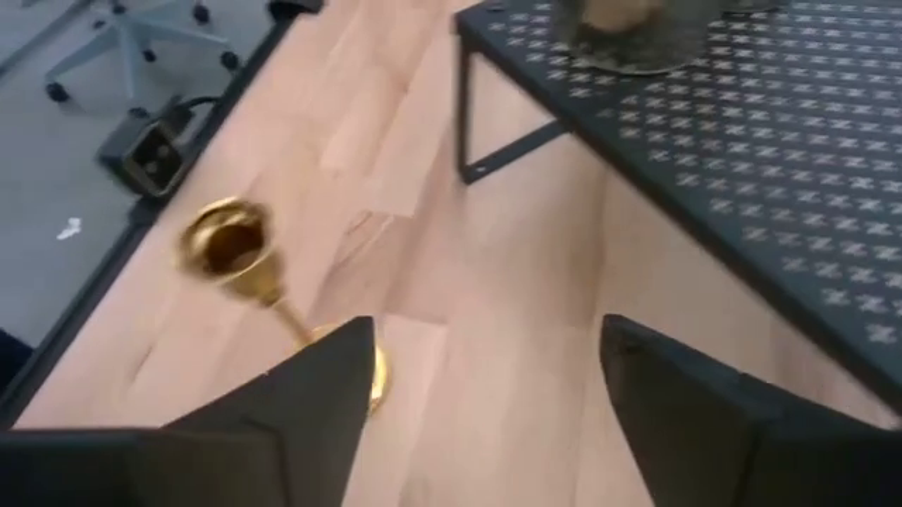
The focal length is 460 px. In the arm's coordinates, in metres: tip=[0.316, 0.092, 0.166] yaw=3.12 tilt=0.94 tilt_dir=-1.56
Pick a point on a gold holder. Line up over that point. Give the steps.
Gold holder: pixel (230, 255)
Going straight down, the gripper lands at: (479, 460)
Offset right in the picture: about -0.088 m
Offset up in the picture: about 0.044 m
Picture right, in the arm's axes = (cos(yaw), sin(yaw)) = (cos(3.12), sin(3.12)) = (-1.000, 0.022)
Picture up, in the arm's axes = (-sin(yaw), cos(yaw)) = (-0.022, -1.000)
Move = offset right * picture right + offset up * picture up = -0.088 * (-1.000, 0.022) + 0.044 * (-0.022, -1.000) = (0.087, -0.046) m
Target = tip + move = (0.316, 0.092) + (0.087, -0.046) = (0.403, 0.046) m
Distance to move = sqrt(0.087^2 + (-0.046)^2) = 0.098 m
Already lined up (within 0.02 m)? 0.098 >= 0.02, so no
